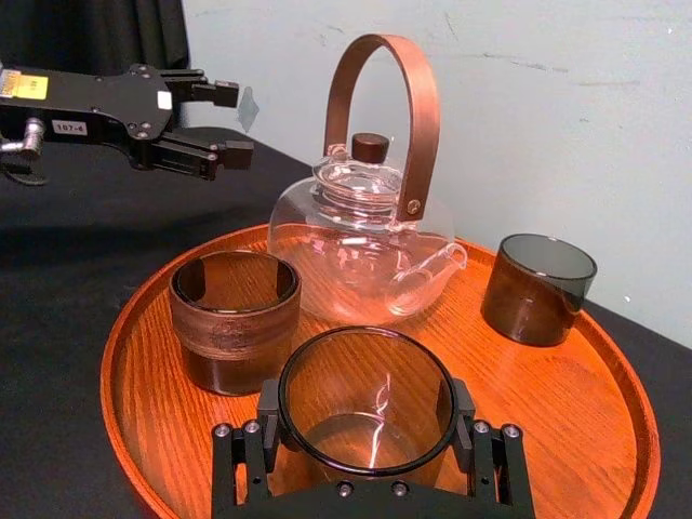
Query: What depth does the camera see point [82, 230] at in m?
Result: 0.400 m
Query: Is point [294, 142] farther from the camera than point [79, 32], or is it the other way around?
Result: point [79, 32]
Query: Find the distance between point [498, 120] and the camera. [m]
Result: 0.408 m
